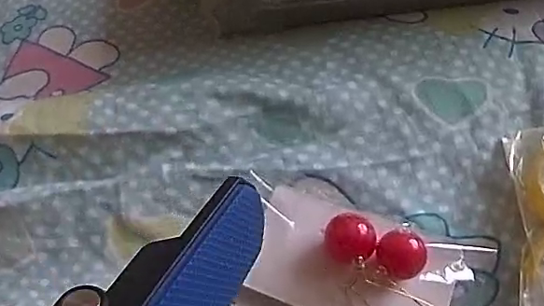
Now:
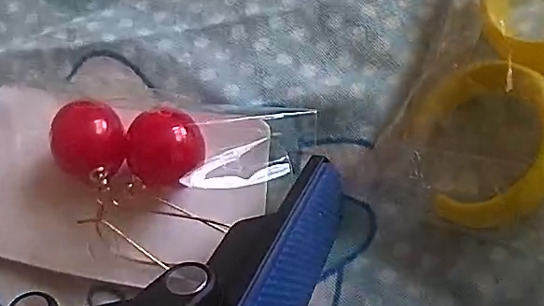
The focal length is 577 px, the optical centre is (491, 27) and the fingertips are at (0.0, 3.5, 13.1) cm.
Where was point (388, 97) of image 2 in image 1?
[499, 210]
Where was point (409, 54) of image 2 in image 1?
[510, 184]
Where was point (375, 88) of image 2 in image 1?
[491, 205]
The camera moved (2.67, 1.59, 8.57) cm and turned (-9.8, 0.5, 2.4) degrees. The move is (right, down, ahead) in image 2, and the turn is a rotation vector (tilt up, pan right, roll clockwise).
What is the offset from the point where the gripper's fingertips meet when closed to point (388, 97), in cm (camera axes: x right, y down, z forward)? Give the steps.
Same point in image 1: (499, 210)
Lens distortion: small
Without the rotation = (499, 210) rotated by (9.8, -0.5, -2.4) degrees = (499, 106)
Parallax in x = 499 - 388 = 111 px
Pixels from centre = 499 - 491 = 8 px
Depth = (focal length · move right - pixels from centre · move ahead) / parallax = (577 · 2.67 - 8 · 8.57) / 111 = (1540.59 - 68.56) / 111 = 1472.03 / 111 = 13.3 cm
Right of the camera = (x - centre x) · depth / focal length = (388 - 491) · 13.3 / 577 = -2.4 cm
Down from the camera = (y - centre y) · depth / focal length = (97 - 27) · 13.3 / 577 = 1.6 cm
Offset = (right, down, depth) - fingertips = (-2.4, 1.6, 13.3) - (0.0, 3.5, 13.1) = (-2.4, -1.9, 0.2) cm
Would the fingertips close on that exact spot? maybe
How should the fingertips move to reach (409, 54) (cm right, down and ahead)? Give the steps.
Same point in image 1: (510, 184)
Lens distortion: small
Without the rotation = (510, 184) rotated by (9.8, -0.5, -2.4) degrees = (509, 81)
Parallax in x = 509 - 409 = 100 px
Pixels from centre = 509 - 491 = 18 px
Depth = (focal length · move right - pixels from centre · move ahead) / parallax = (577 · 2.67 - 18 · 8.57) / 100 = (1540.59 - 154.26) / 100 = 1386.33 / 100 = 13.9 cm
Right of the camera = (x - centre x) · depth / focal length = (409 - 491) · 13.9 / 577 = -2.0 cm
Down from the camera = (y - centre y) · depth / focal length = (54 - 27) · 13.9 / 577 = 0.7 cm
Offset = (right, down, depth) - fingertips = (-2.0, 0.7, 13.9) - (0.0, 3.5, 13.1) = (-2.0, -2.8, 0.8) cm
Would the fingertips close on that exact spot? no
